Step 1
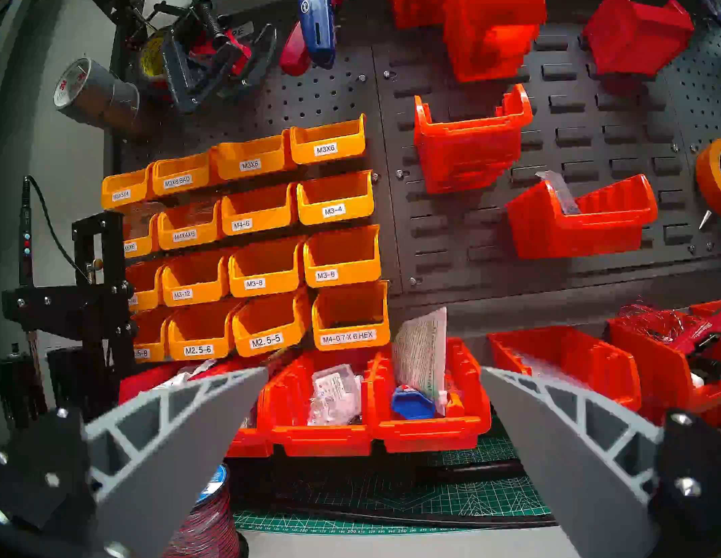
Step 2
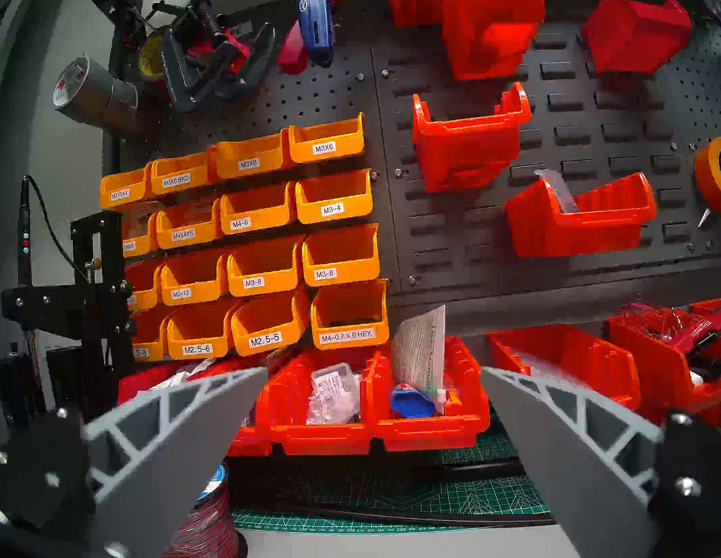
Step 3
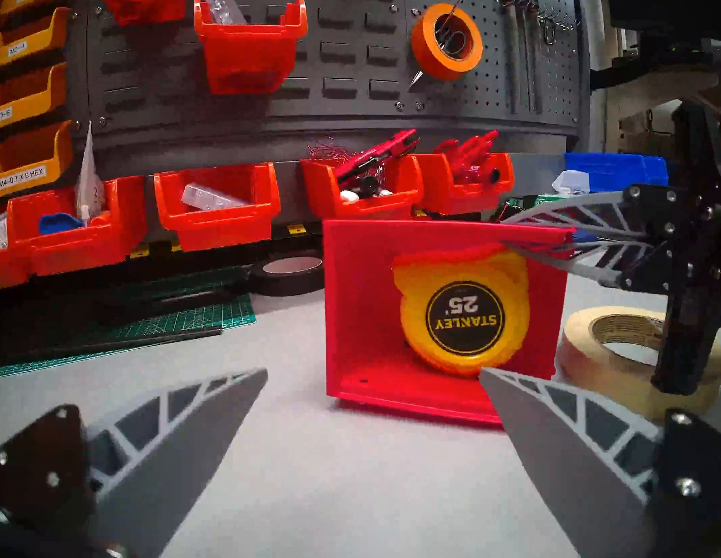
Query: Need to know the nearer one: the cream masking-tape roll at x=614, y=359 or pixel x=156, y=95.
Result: It looks like the cream masking-tape roll at x=614, y=359 is nearer.
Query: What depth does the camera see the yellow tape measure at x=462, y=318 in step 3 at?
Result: 0.188 meters or so.
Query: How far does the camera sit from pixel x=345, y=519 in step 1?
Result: Roughly 0.309 meters from the viewpoint.
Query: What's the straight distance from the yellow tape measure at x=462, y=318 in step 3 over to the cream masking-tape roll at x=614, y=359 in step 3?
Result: Around 0.100 meters.
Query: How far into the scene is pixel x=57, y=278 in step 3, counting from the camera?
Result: 0.439 meters.
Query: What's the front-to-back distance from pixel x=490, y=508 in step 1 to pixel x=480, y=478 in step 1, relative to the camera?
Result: Around 0.049 meters, I think.
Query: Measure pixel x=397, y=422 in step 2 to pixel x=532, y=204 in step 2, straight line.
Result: ~0.256 meters
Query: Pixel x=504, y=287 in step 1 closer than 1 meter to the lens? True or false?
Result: True
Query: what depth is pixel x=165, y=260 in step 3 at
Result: Somewhere near 0.503 meters.
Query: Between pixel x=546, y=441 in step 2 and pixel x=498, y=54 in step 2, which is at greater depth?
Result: Pixel x=498, y=54 in step 2, it's more distant.
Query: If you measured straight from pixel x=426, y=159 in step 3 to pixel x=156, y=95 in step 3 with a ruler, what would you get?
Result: roughly 0.353 meters
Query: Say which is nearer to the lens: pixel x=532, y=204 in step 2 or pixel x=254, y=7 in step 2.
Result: Pixel x=532, y=204 in step 2, it seems.
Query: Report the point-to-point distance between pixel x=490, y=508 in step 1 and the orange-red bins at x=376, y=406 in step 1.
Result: roughly 0.169 meters
